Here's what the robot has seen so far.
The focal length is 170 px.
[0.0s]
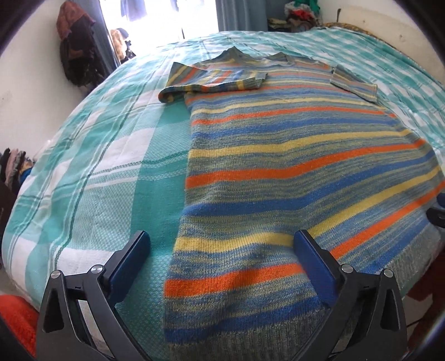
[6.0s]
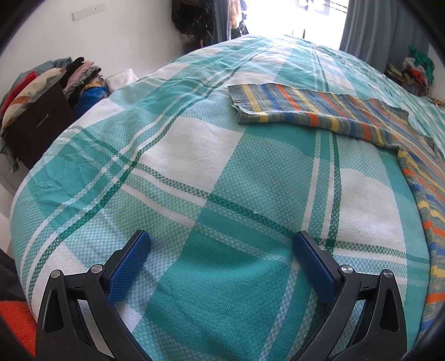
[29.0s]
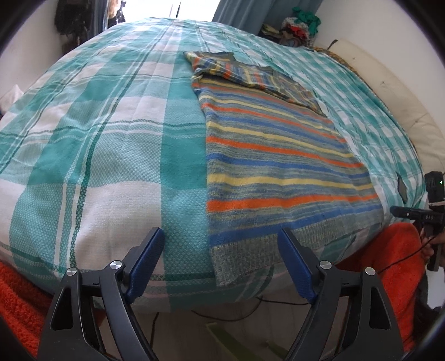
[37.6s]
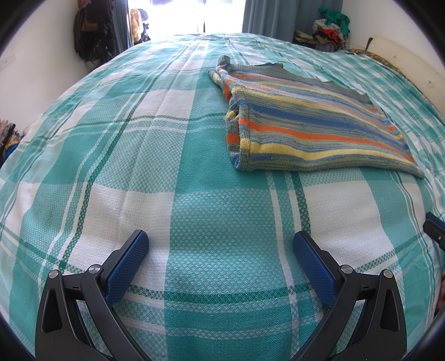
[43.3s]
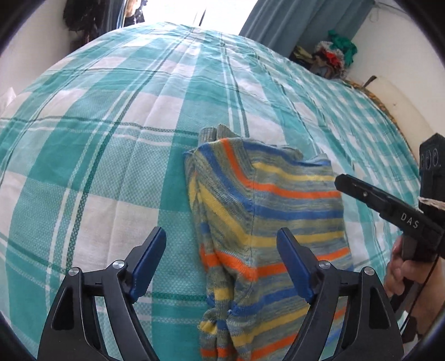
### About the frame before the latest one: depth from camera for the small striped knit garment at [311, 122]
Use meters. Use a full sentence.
Along the camera's viewing axis, the small striped knit garment at [311, 122] is 0.156 metres out.

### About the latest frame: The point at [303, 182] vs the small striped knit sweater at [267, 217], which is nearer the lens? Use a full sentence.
Between the point at [303, 182] and the small striped knit sweater at [267, 217], the one closer to the camera is the small striped knit sweater at [267, 217].

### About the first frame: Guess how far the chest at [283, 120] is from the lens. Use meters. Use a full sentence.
The range from the camera to the chest at [283, 120] is 0.167 metres.

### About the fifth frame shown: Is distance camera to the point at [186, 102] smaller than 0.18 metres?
No.

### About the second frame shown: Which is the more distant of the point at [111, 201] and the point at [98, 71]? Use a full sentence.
In terms of distance to the camera, between the point at [111, 201] and the point at [98, 71] the larger belongs to the point at [98, 71].

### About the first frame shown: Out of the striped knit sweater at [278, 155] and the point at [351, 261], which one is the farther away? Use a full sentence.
Comparing the point at [351, 261] and the striped knit sweater at [278, 155], the more distant object is the striped knit sweater at [278, 155].

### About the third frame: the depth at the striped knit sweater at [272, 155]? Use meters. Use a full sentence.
The camera sees the striped knit sweater at [272, 155] at a depth of 0.206 metres.

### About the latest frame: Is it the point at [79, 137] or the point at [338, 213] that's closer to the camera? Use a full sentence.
Depth-wise, of the point at [79, 137] and the point at [338, 213], the nearer is the point at [79, 137].

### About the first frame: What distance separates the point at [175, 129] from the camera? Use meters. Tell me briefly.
The depth at the point at [175, 129] is 0.199 metres.

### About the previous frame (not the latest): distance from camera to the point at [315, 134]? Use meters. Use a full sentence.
The camera is separated from the point at [315, 134] by 0.147 metres.

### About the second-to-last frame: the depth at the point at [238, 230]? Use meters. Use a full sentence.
The z-distance from the camera to the point at [238, 230] is 0.097 metres.

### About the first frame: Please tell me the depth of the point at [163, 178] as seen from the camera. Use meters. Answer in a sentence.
The distance from the camera to the point at [163, 178] comes out to 0.141 metres.

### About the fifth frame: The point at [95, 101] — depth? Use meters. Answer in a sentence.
The distance from the camera to the point at [95, 101] comes out to 0.188 metres.

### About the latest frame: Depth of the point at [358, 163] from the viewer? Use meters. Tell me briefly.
The point at [358, 163] is at a depth of 0.419 metres.

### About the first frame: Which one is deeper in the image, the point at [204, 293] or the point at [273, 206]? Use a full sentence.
Between the point at [273, 206] and the point at [204, 293], the object deeper in the scene is the point at [273, 206].

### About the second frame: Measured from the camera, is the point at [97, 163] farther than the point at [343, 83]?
No.

